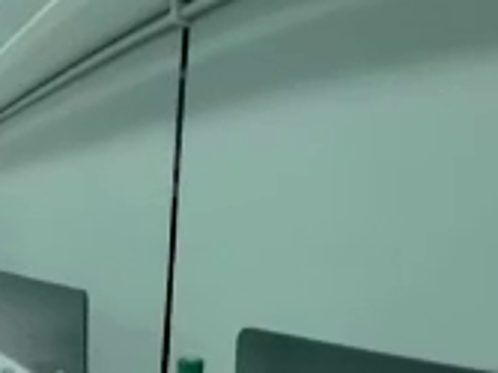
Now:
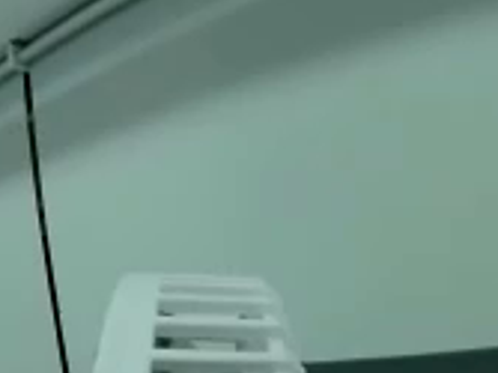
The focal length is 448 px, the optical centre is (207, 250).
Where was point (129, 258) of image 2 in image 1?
[248, 222]
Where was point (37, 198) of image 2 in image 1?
[176, 148]
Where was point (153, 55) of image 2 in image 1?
[310, 25]
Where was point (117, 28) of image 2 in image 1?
out of view
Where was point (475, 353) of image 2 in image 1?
out of view
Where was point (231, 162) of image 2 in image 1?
[369, 144]
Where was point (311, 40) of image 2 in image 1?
[473, 31]
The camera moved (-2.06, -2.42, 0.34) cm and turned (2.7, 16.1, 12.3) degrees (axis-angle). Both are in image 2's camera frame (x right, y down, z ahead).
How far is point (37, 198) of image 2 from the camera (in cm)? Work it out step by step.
Match in image 1: (176, 148)
Lens distortion: too large to triangulate
Depth by eye ≈ 111.8 cm
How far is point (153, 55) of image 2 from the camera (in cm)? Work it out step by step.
Match in image 1: (310, 25)
Lens distortion: too large to triangulate
Depth by eye ≈ 90.7 cm
